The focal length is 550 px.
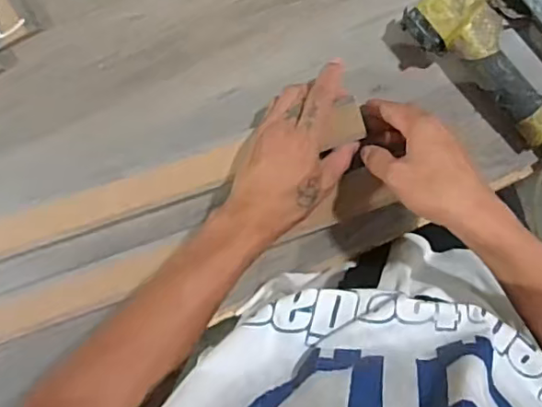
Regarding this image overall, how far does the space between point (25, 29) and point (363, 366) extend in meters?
0.424

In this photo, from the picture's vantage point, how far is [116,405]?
417 millimetres

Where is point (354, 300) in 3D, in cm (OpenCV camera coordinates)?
(6.3, 6.7, 40.5)

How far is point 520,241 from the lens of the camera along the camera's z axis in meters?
0.366

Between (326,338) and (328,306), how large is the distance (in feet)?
0.075

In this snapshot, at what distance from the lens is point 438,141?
0.404 metres

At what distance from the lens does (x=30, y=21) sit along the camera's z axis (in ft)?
1.771

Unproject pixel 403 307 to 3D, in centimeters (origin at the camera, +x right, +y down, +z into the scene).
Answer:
(9.2, 6.9, 37.8)

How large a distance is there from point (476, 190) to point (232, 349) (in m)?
0.197

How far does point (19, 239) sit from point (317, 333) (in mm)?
321

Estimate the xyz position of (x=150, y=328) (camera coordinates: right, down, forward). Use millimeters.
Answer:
(-79, 85, 441)

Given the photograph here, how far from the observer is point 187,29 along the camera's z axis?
0.524 metres

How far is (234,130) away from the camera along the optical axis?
0.536 m

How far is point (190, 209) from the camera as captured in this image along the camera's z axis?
0.556 meters

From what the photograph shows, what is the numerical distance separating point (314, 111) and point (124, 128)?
0.638 ft

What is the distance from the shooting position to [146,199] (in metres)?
0.555

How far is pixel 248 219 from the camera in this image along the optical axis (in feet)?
1.502

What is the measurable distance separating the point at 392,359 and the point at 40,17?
0.429 m
